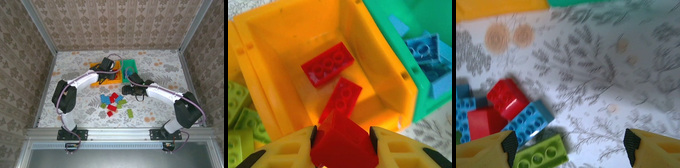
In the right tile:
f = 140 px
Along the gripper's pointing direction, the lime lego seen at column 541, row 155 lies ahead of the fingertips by 3.5 cm.
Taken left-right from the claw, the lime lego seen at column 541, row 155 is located 3.1 cm to the left.
